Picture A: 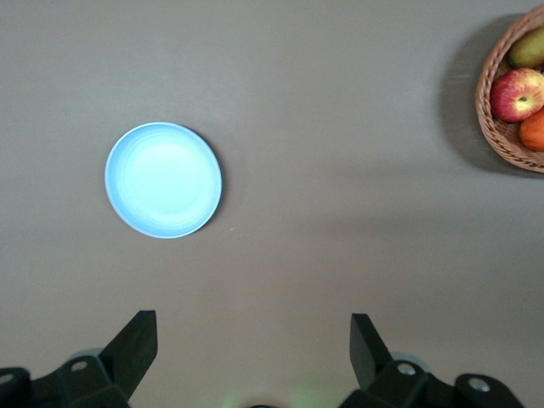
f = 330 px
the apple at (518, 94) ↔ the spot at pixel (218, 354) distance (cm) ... 68
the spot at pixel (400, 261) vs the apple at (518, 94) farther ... spot at pixel (400, 261)
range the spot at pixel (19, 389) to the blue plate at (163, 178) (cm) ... 51
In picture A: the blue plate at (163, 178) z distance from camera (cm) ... 58
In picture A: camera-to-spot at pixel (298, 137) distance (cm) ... 57
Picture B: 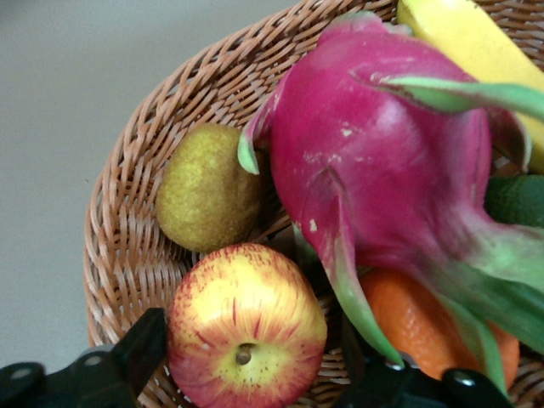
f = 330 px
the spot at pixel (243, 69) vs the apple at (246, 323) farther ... spot at pixel (243, 69)
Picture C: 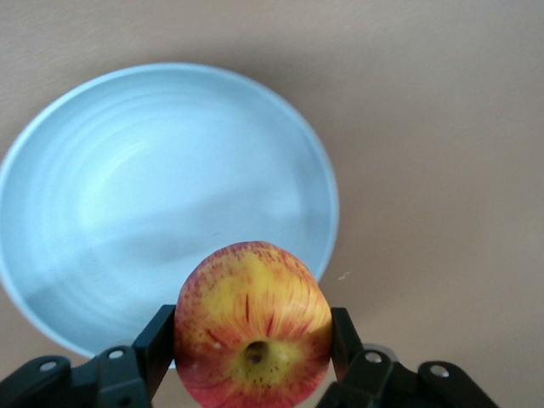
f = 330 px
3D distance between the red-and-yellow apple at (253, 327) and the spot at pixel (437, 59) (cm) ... 23
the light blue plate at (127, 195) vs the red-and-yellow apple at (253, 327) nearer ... red-and-yellow apple
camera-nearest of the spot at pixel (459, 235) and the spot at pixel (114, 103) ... spot at pixel (114, 103)
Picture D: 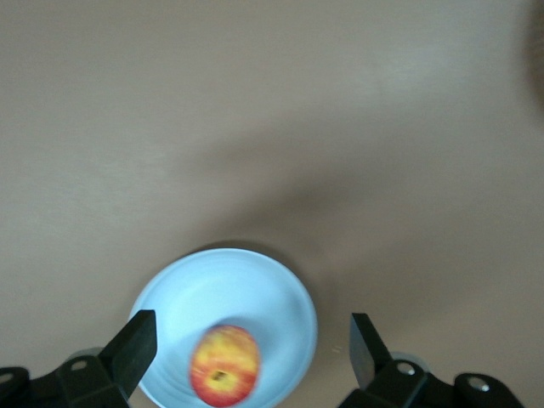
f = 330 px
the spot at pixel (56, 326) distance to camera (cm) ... 35
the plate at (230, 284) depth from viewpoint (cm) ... 37
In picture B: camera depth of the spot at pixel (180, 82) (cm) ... 17
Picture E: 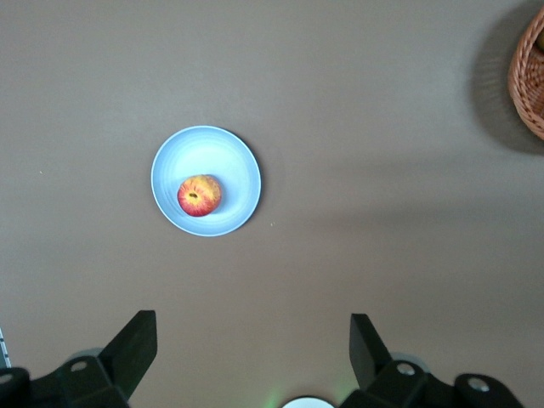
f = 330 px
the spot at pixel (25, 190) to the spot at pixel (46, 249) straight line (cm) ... 12
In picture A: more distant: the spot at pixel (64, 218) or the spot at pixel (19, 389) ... spot at pixel (64, 218)
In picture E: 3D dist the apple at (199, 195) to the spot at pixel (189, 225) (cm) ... 9
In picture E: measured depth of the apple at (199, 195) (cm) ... 56
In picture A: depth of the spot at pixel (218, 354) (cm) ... 66
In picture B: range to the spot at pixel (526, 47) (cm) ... 22
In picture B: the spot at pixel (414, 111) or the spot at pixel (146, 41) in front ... spot at pixel (414, 111)
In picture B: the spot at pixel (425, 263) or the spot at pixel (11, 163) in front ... spot at pixel (425, 263)
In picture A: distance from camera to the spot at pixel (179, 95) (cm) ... 56
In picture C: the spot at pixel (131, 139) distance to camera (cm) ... 19
